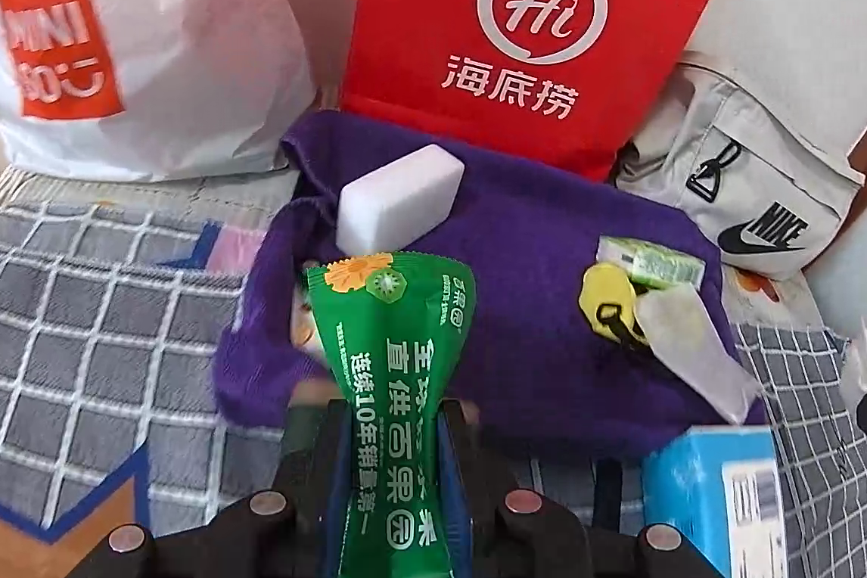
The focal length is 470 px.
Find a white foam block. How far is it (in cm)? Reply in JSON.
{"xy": [400, 195], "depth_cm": 25.8}
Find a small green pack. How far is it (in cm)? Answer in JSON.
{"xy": [650, 263], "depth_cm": 29.1}
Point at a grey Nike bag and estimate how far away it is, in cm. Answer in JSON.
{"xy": [756, 210], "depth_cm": 33.2}
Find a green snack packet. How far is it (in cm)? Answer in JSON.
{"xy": [393, 377], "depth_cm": 12.0}
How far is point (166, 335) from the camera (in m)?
0.234
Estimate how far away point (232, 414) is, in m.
0.211
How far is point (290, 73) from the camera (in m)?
0.281
